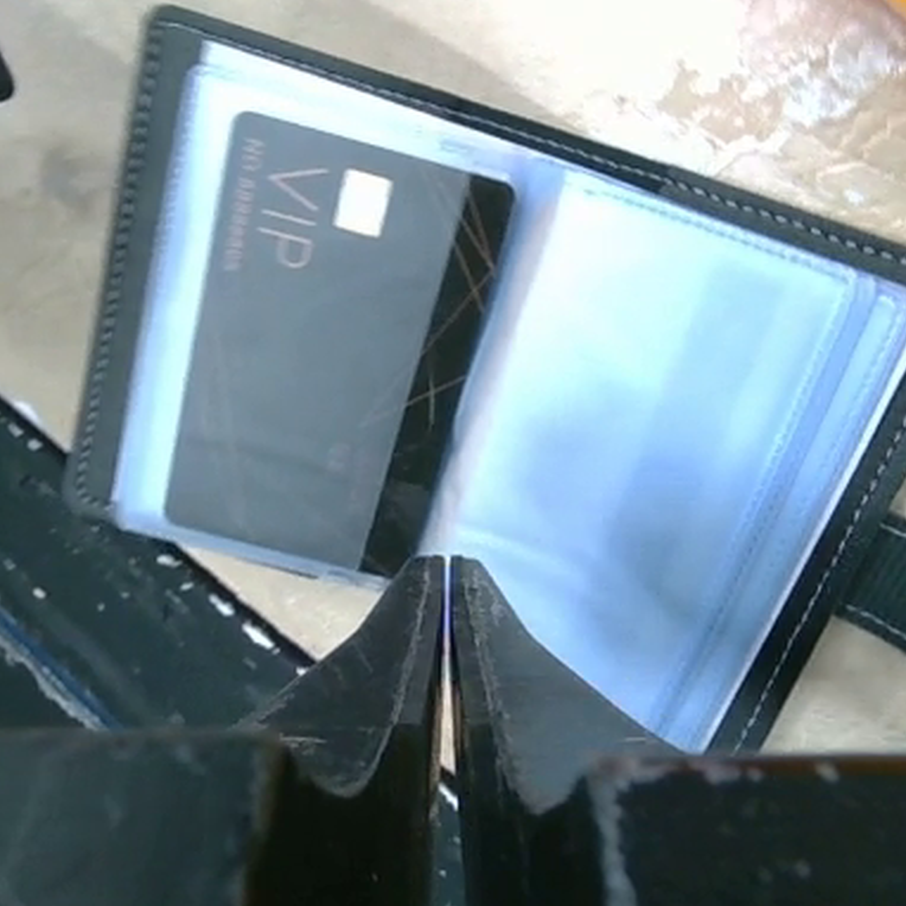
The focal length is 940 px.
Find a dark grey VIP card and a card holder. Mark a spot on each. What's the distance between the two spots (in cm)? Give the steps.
Dark grey VIP card: pixel (354, 252), depth ≈ 17.6 cm
Card holder: pixel (703, 375), depth ≈ 16.2 cm
Difference in the image plane ≈ 6.7 cm
Depth difference = 17.6 − 16.2 = 1.4 cm
Total distance = √(difference in the image plane² + depth difference²) = √(6.7² + 1.4²) = 6.8 cm
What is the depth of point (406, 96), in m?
0.17
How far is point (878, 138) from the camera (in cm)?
15.0
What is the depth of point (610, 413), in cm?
17.1
